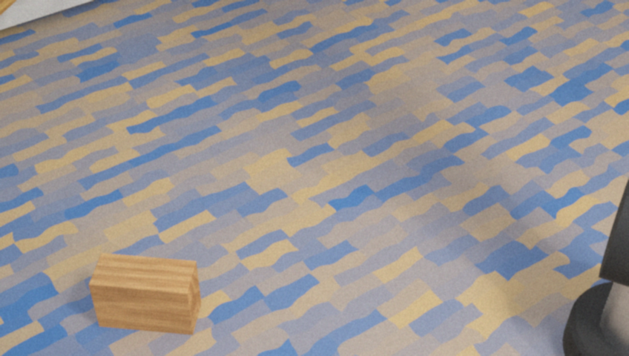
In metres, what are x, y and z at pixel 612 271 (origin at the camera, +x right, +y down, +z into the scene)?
(0.212, 0.066, 0.591)

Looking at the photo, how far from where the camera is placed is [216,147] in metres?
0.892

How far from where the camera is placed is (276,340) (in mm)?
703

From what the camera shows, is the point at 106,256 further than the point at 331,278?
No

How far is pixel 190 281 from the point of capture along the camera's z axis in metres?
0.681

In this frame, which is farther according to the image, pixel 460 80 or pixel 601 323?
pixel 460 80

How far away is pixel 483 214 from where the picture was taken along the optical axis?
0.819m

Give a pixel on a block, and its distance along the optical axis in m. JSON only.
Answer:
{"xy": [146, 293], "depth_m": 0.675}

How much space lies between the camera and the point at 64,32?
3.477 ft

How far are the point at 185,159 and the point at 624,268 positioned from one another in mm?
468

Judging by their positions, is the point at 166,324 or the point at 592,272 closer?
the point at 166,324

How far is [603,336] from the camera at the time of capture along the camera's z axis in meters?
0.667

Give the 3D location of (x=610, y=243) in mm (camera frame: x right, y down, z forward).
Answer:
(210, 47, 589)

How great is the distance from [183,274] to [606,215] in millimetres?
421

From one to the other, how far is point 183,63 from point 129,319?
1.325 feet

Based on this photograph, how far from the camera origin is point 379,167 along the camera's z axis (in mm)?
870

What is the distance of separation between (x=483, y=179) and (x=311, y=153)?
0.182 meters

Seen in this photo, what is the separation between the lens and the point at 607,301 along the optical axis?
2.177 ft
